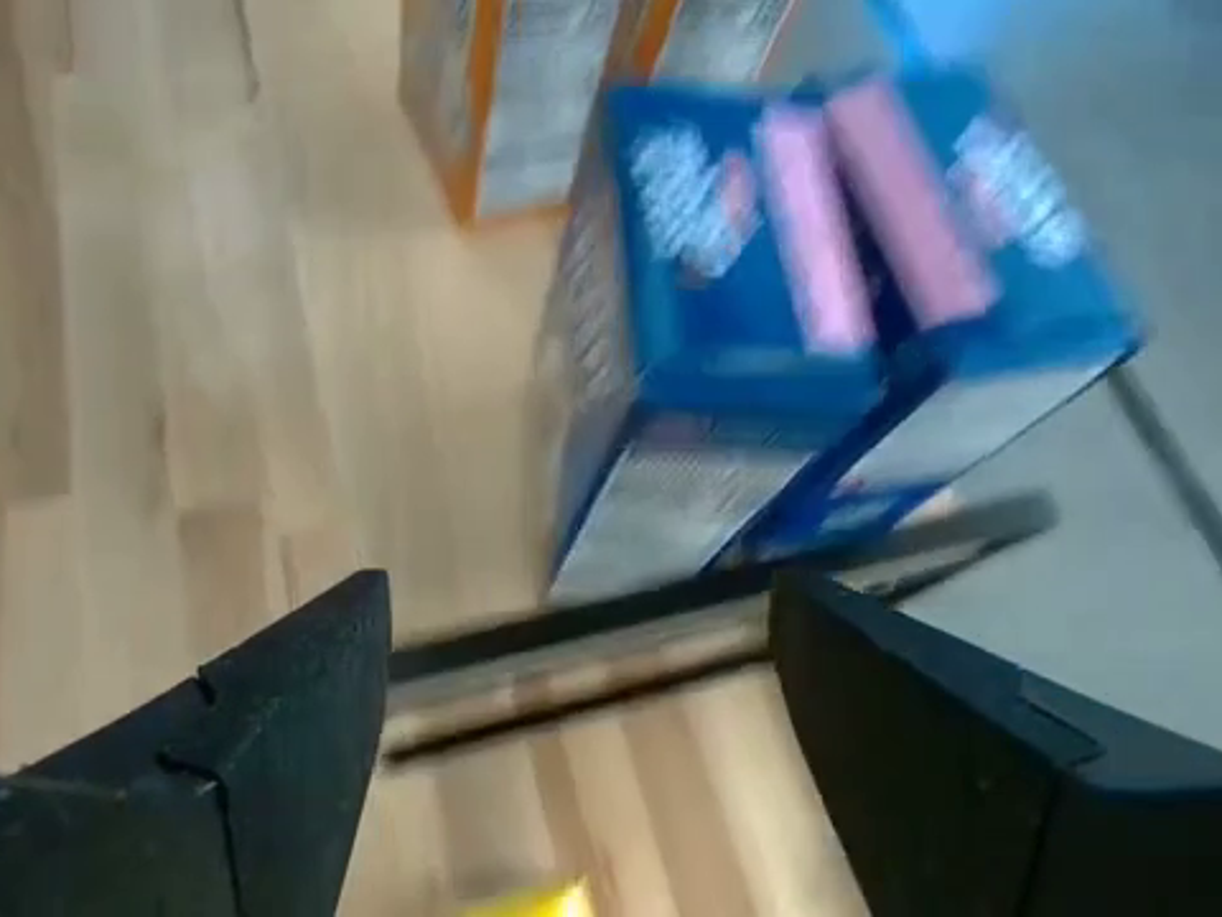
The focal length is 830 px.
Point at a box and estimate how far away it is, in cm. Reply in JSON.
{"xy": [709, 360], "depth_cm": 13.4}
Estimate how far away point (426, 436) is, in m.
0.257
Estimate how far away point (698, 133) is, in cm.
15.4
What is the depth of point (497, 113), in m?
0.249
